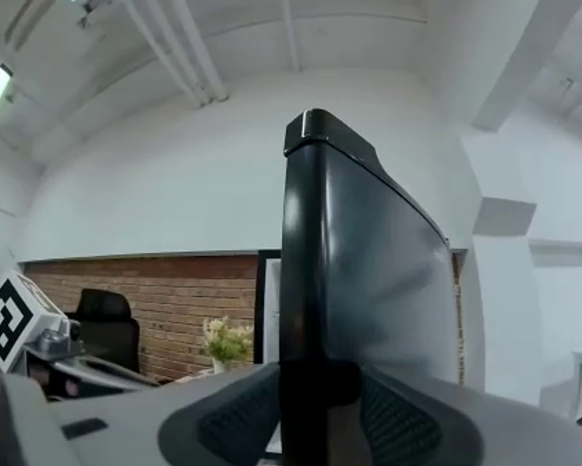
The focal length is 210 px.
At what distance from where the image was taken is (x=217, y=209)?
1.311 meters

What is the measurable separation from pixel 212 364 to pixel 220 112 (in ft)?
6.212

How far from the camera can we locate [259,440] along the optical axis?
0.066 metres

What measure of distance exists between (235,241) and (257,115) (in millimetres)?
1022

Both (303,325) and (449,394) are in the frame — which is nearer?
(449,394)

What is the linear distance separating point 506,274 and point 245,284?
1.487m

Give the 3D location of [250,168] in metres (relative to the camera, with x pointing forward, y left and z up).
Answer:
(1.368, 0.264, 0.425)

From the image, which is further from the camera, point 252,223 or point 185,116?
point 185,116

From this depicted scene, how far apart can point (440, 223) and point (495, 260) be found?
0.367 meters

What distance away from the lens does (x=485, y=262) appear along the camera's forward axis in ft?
2.598

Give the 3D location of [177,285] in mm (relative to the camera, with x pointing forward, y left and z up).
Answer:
(1337, 782, -338)

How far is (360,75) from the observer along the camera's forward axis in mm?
1568

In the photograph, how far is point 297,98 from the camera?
5.092 ft

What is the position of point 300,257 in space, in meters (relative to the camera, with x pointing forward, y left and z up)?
(0.104, -0.005, -0.012)

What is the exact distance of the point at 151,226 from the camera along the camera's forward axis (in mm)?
1411

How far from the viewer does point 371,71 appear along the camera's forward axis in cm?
157.6

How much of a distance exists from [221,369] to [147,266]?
1.279 meters

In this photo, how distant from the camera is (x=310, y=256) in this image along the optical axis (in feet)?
0.336

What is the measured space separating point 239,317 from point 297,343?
1.205 m

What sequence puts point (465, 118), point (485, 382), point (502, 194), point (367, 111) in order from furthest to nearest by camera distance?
point (367, 111) → point (465, 118) → point (502, 194) → point (485, 382)

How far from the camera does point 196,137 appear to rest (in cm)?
162.0

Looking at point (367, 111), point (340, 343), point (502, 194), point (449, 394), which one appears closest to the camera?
point (449, 394)
